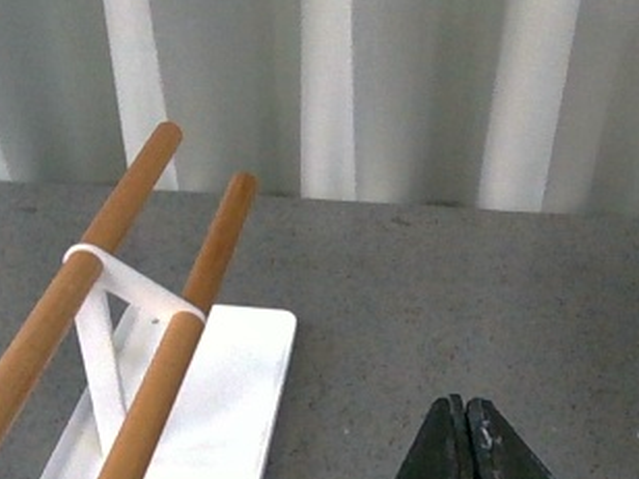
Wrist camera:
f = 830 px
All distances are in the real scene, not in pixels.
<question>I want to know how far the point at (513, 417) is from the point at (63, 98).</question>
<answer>About 45.8 cm.</answer>
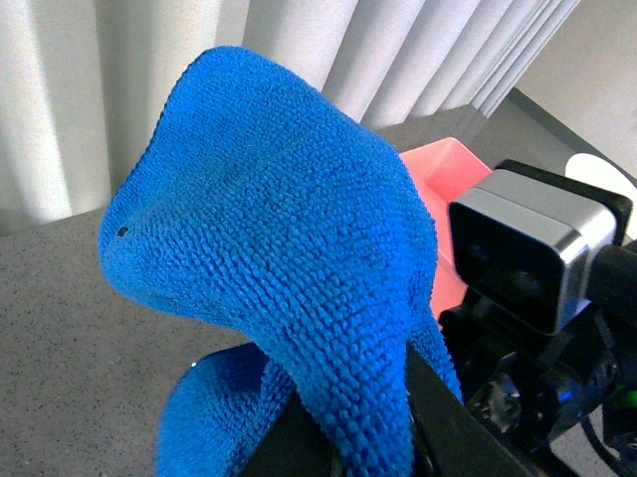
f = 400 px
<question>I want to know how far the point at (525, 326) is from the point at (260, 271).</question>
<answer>About 12.1 cm.</answer>
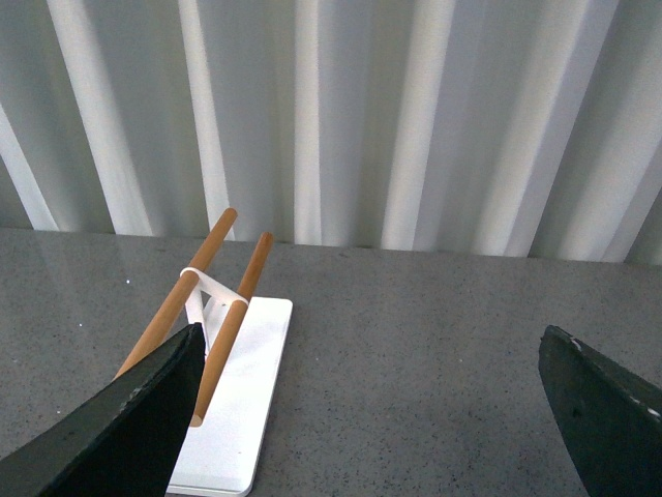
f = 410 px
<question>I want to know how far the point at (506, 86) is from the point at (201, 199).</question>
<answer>About 50.3 cm.</answer>
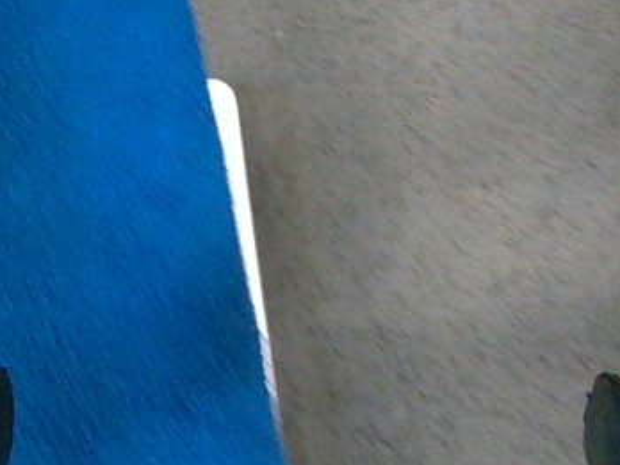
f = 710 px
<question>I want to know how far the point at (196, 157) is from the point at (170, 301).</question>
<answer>About 4.3 cm.</answer>
